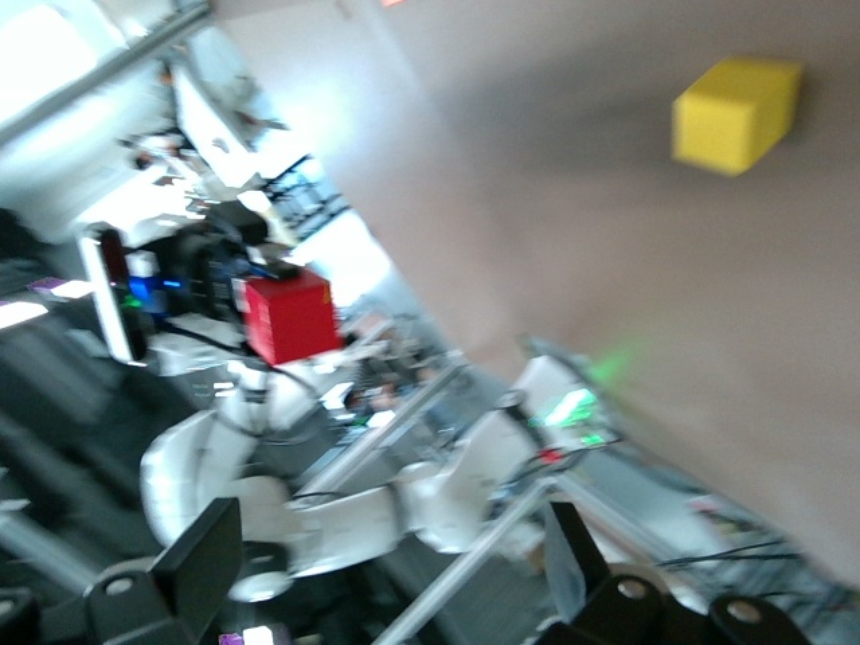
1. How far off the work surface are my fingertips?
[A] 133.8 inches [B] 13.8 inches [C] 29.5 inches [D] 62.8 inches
[B]
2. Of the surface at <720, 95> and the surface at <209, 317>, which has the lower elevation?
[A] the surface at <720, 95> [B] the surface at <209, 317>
[A]
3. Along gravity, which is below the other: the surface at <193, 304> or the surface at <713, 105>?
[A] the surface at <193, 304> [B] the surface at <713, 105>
[B]
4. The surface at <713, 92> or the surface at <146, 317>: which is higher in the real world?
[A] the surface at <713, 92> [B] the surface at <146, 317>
[B]
